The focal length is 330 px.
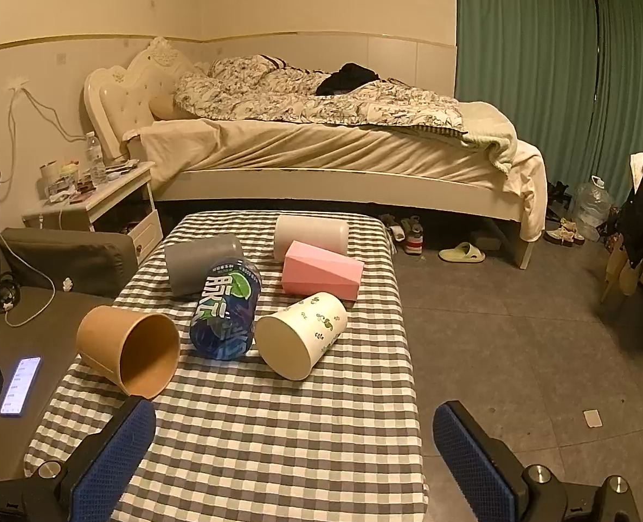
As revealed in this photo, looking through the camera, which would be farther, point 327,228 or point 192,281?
point 327,228

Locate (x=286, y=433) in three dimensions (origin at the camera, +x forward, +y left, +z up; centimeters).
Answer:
(26.9, 3.0, -15.4)

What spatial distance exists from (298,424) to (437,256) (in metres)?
1.41

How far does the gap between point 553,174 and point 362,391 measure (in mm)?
3354

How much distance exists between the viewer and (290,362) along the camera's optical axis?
31.0 centimetres

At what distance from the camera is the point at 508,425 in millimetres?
781

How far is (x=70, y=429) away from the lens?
23.8 cm

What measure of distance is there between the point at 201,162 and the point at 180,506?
1.40m

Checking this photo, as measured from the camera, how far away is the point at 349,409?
11.58 inches

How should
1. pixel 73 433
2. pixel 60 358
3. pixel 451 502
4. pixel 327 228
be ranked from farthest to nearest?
pixel 451 502
pixel 60 358
pixel 327 228
pixel 73 433

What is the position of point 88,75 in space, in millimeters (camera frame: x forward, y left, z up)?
(1139, 1081, 952)

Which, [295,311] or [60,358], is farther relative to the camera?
[60,358]

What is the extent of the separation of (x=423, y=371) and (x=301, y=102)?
1214 mm

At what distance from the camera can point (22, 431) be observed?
1.247 ft

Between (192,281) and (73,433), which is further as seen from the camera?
(192,281)

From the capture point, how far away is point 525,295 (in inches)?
51.95

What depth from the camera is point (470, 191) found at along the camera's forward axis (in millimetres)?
1335

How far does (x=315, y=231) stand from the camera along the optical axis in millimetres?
467

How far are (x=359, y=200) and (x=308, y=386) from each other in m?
1.17

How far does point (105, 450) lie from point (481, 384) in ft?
3.52

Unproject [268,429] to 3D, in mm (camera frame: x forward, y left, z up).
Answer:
(273, 47, -152)

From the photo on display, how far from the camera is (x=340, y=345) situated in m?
0.37

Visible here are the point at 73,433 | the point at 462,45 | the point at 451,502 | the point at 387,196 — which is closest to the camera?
the point at 73,433
